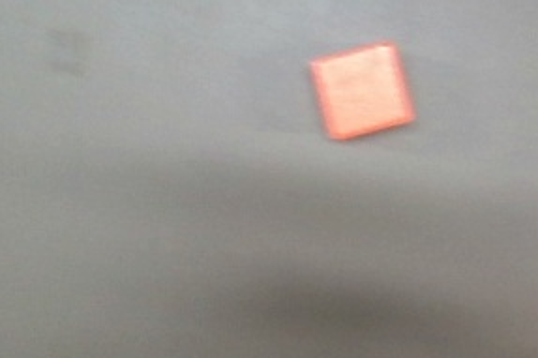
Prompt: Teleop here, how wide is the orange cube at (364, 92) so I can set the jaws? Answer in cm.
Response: roughly 5.5 centimeters

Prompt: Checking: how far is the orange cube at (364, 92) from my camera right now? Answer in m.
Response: It's about 0.439 meters away.

